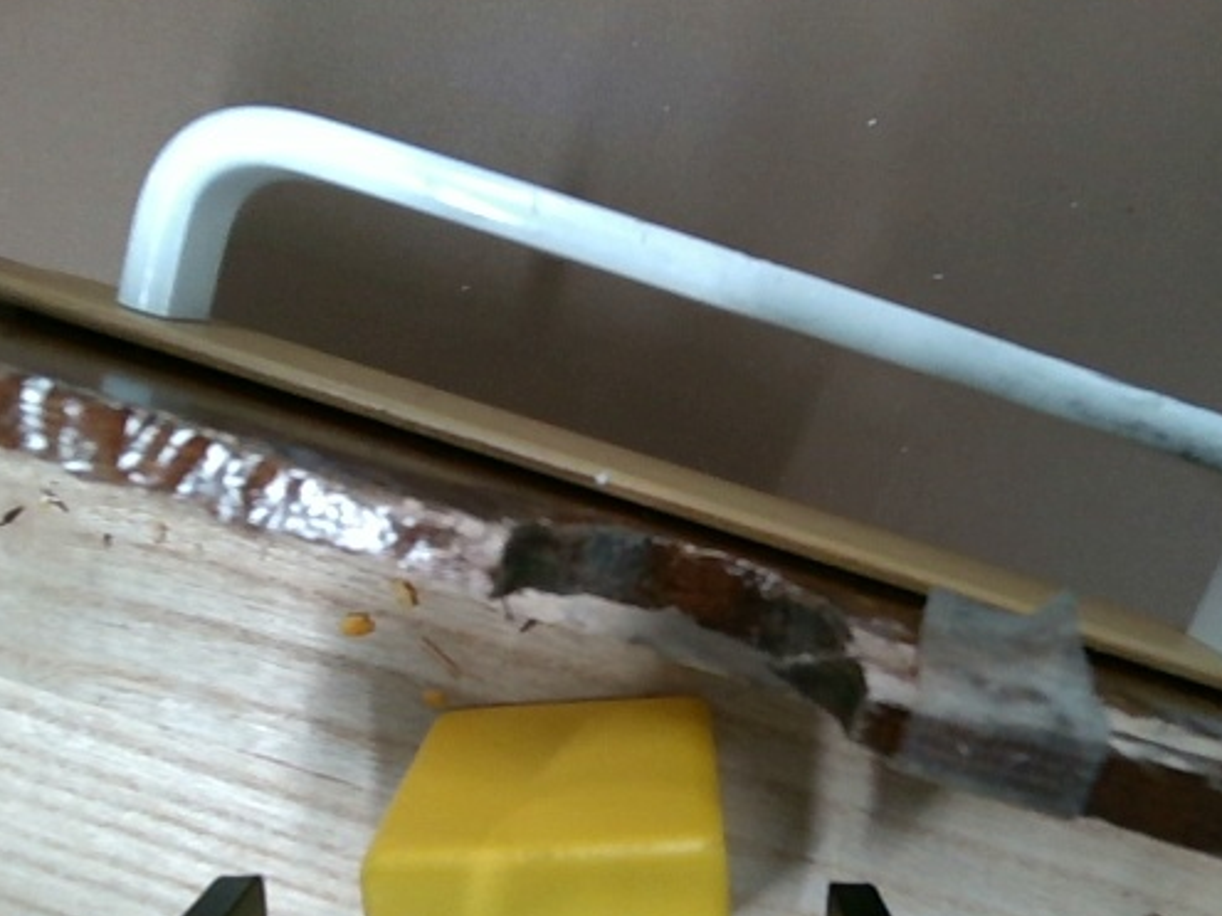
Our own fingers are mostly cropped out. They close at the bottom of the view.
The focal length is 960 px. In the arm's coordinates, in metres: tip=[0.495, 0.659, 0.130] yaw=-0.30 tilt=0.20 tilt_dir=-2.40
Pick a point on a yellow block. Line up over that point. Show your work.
Yellow block: at (544, 882)
Going straight down, the gripper lands at: (555, 907)
Gap right in the image ≈ 0.004 m
Gap up in the image ≈ 0.025 m
Image right, in the arm's axes = (cos(yaw), sin(yaw)) = (cos(-0.30), sin(-0.30)) = (0.955, -0.296)
Image up, in the arm's axes = (-sin(yaw), cos(yaw)) = (0.296, 0.955)
Move = gap right × image right + gap up × image up = 0.004 × (0.955, -0.296) + 0.025 × (0.296, 0.955) = (0.011, 0.023) m
New position = tip + move = (0.495, 0.659) + (0.011, 0.023) = (0.506, 0.682) m
Length of the move = √(0.011² + 0.023²) = 0.025 m
Lined up before the move (within 0.02 m)? 0.025 ≥ 0.02, so no
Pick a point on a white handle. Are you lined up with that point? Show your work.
White handle: at (235, 149)
Going straight down, the gripper lands at: (555, 907)
Gap right in the image ≈ -0.036 m
Gap up in the image ≈ 0.120 m
Image right, in the arm's axes = (cos(yaw), sin(yaw)) = (cos(-0.30), sin(-0.30)) = (0.955, -0.296)
Image up, in the arm's axes = (-sin(yaw), cos(yaw)) = (0.296, 0.955)
Move = gap right × image right + gap up × image up = -0.036 × (0.955, -0.296) + 0.120 × (0.296, 0.955) = (0.001, 0.125) m
New position = tip + move = (0.495, 0.659) + (0.001, 0.125) = (0.496, 0.784) m
Length of the move = √(0.001² + 0.125²) = 0.125 m
Lined up (within 0.02 m)? 0.125 ≥ 0.02, so no
